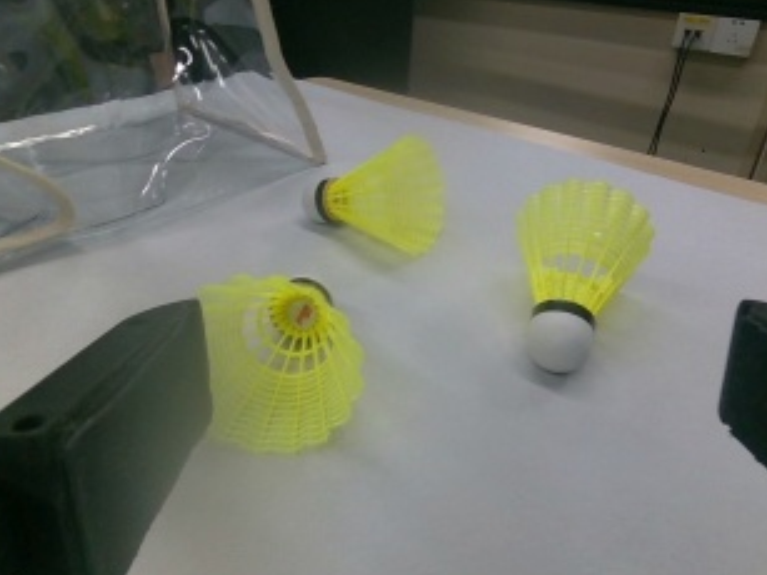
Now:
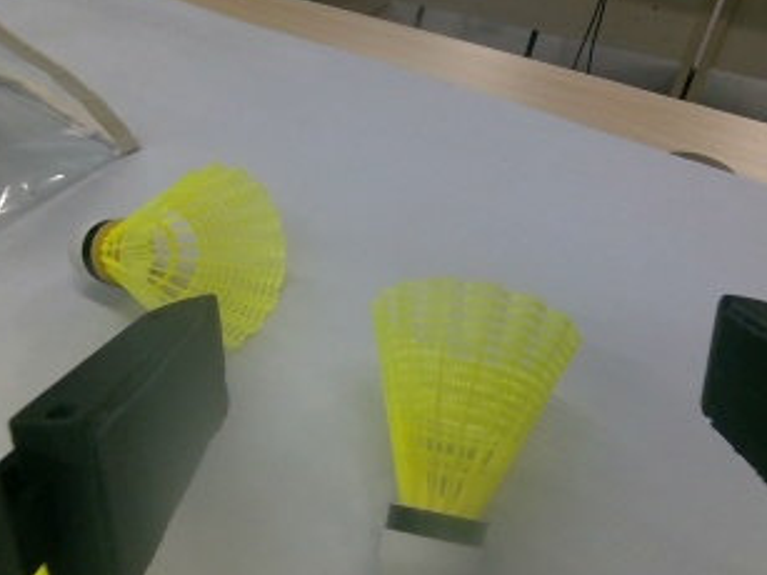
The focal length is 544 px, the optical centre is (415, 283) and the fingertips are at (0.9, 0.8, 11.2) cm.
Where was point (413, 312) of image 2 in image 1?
[550, 201]
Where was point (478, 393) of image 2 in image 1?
[592, 242]
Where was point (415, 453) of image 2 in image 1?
[552, 274]
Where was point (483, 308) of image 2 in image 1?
[595, 195]
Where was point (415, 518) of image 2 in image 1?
[555, 302]
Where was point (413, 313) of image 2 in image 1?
[550, 201]
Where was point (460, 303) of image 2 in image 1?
[581, 193]
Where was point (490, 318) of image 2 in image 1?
[600, 200]
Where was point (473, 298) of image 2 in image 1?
[588, 191]
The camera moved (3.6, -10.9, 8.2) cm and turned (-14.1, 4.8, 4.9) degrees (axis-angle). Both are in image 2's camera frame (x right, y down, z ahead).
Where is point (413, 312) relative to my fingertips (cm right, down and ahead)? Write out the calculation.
In image 1: (550, 201)
Lens distortion: small
Corrected for the turn = (550, 201) rotated by (14.1, -4.8, -4.9) degrees = (497, 48)
Parallax in y = 48 - 312 = -264 px
Pixels from centre = 48 - 283 = -235 px
Depth = (focal length * move down - pixels from centre * move ahead) / parallax = (544 * (-10.9) - (-235) * 8.2) / (-264) = (-5929.6 - (-1927)) / (-264) = -4002.6 / (-264) = 15.2 cm
Right of the camera = (x - centre x) * depth / focal length = (413 - 415) * 15.2 / 544 = -0.1 cm
Down from the camera = (y - centre y) * depth / focal length = (312 - 283) * 15.2 / 544 = 0.8 cm
From the fingertips = (right, down, depth) - fingertips = (-0.1, 0.8, 15.2) - (0.9, 0.8, 11.2) = (-1.0, 0.0, 4.0) cm
Would closing now pinch that exact spot? no
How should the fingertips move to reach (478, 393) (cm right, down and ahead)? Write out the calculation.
In image 1: (592, 242)
Lens distortion: small
Corrected for the turn = (592, 242) rotated by (14.1, -4.8, -4.9) degrees = (541, 91)
Parallax in y = 91 - 393 = -302 px
Pixels from centre = 91 - 283 = -192 px
Depth = (focal length * move down - pixels from centre * move ahead) / parallax = (544 * (-10.9) - (-192) * 8.2) / (-302) = (-5929.6 - (-1574.4)) / (-302) = -4355.2 / (-302) = 14.4 cm
Right of the camera = (x - centre x) * depth / focal length = (478 - 415) * 14.4 / 544 = 1.7 cm
Down from the camera = (y - centre y) * depth / focal length = (393 - 283) * 14.4 / 544 = 2.9 cm
From the fingertips = (right, down, depth) - fingertips = (1.7, 2.9, 14.4) - (0.9, 0.8, 11.2) = (0.8, 2.1, 3.2) cm
Would closing now pinch that exact spot? no
